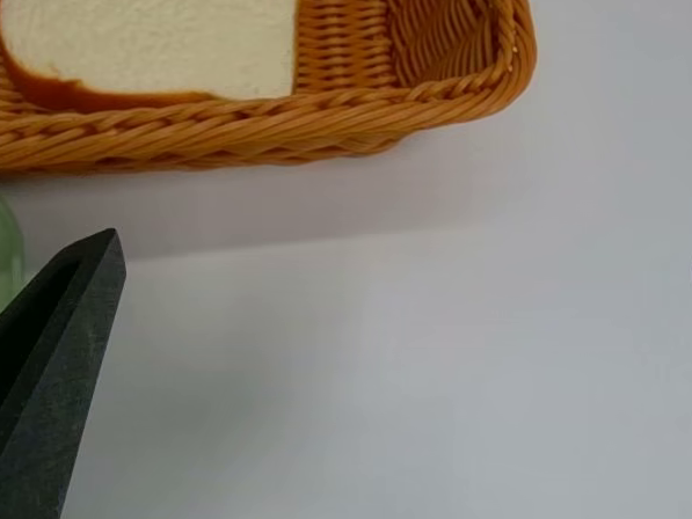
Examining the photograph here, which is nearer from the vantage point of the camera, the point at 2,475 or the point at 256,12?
the point at 2,475

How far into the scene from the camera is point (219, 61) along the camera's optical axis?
32.9 centimetres

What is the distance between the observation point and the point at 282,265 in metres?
0.34

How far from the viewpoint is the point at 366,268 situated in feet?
1.12

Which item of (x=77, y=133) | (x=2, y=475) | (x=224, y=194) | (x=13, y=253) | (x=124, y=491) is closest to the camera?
(x=2, y=475)

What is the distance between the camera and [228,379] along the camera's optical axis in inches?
12.47

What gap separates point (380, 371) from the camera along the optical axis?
324 mm

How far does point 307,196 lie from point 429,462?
0.13m

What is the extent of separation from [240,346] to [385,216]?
0.09 metres

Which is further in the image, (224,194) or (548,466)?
(224,194)

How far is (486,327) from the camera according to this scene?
33.6cm

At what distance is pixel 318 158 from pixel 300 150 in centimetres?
1.6

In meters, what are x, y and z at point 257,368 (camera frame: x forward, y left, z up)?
(0.320, 0.038, -0.047)

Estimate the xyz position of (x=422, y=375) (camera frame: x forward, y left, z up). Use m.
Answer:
(0.325, -0.033, -0.051)

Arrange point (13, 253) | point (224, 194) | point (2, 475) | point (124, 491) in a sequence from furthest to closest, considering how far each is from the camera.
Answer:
point (224, 194) → point (13, 253) → point (124, 491) → point (2, 475)

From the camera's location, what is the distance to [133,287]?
0.33m

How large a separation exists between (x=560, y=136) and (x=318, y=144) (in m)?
0.13

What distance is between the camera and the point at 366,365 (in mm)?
325

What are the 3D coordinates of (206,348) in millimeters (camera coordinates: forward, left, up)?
(321, 60, -38)

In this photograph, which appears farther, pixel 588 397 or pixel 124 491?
pixel 588 397

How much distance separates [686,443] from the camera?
0.32 meters

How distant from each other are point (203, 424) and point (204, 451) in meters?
0.01

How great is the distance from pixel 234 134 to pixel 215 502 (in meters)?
0.14
